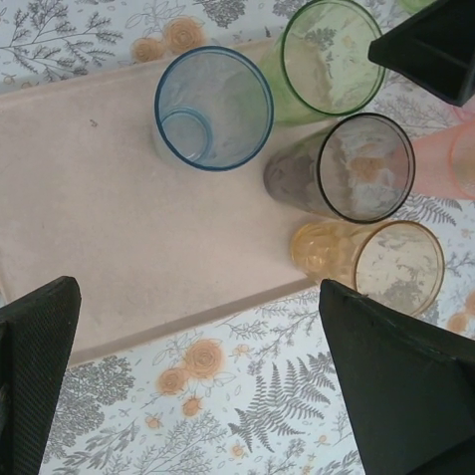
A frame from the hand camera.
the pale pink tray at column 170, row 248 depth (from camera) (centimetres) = 40.9
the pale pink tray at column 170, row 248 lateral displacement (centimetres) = left 2.8
